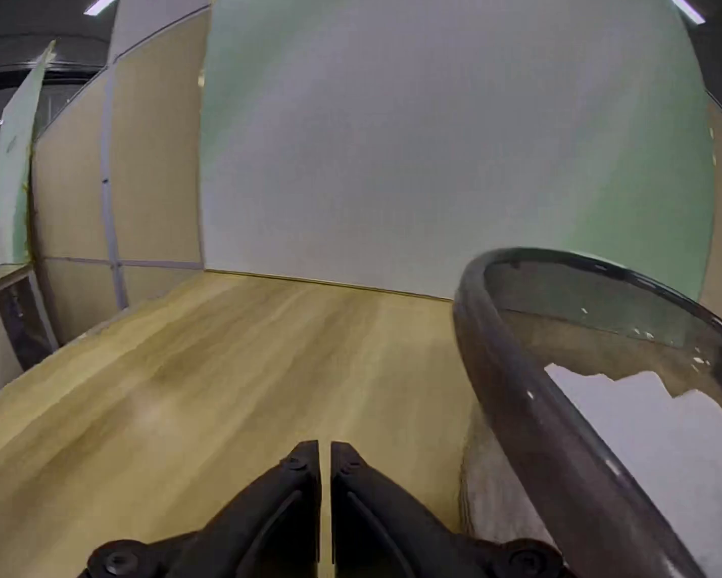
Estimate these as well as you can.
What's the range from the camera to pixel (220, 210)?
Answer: It's roughly 53.1 centimetres from the lens.
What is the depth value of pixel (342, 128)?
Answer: About 44.0 centimetres.
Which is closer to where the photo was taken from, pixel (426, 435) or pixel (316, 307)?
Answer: Pixel (426, 435) is in front.
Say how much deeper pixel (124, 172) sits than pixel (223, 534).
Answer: Around 51.8 centimetres deeper.
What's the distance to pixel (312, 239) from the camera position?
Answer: That's 51.2 centimetres.
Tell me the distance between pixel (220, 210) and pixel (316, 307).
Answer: About 30.5 centimetres.
